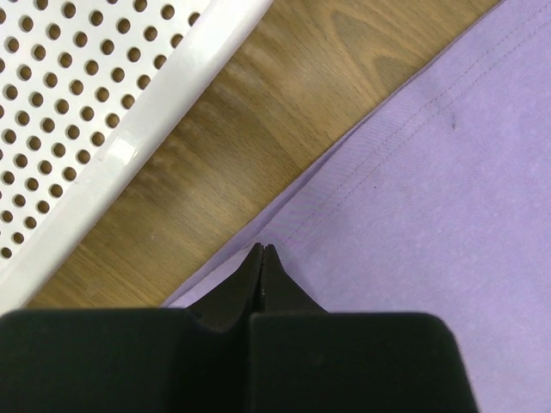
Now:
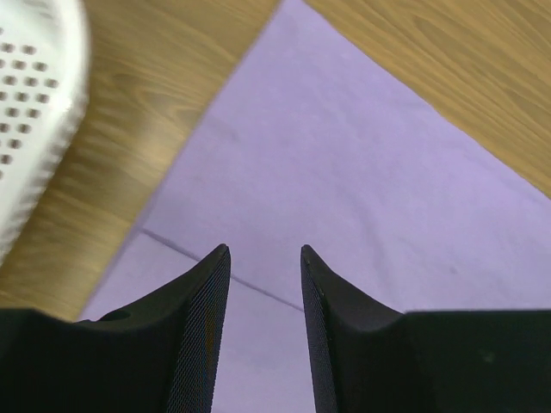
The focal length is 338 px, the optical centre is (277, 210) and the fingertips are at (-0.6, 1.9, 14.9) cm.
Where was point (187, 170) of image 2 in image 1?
[359, 155]
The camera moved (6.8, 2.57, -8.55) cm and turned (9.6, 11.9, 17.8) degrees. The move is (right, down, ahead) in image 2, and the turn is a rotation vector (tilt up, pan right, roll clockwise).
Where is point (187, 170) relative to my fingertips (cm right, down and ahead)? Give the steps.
In image 1: (359, 155)
Lens distortion: small
Corrected for the turn = (359, 155) rotated by (-9.6, -11.9, -17.8) degrees = (276, 201)
Parallax in x = 276 − 187 = 89 px
Pixels from centre = 276 − 277 = -1 px
Depth = (focal length × move right − pixels from centre × move ahead) ÷ parallax = (338 × 6.8 − (-1) × (-8.55)) ÷ 89 = (2298.4 − 8.55) ÷ 89 = 2289.85 ÷ 89 = 25.7 cm
Right of the camera = (x − centre x) × depth ÷ focal length = (187 − 277) × 25.7 ÷ 338 = -6.8 cm
Down from the camera = (y − centre y) × depth ÷ focal length = (170 − 210) × 25.7 ÷ 338 = -3.0 cm
Offset = (right, down, depth) − fingertips = (-6.8, -3.0, 25.7) − (-0.6, 1.9, 14.9) = (-6.2, -4.9, 10.8) cm
Would closing now pinch that exact spot? no
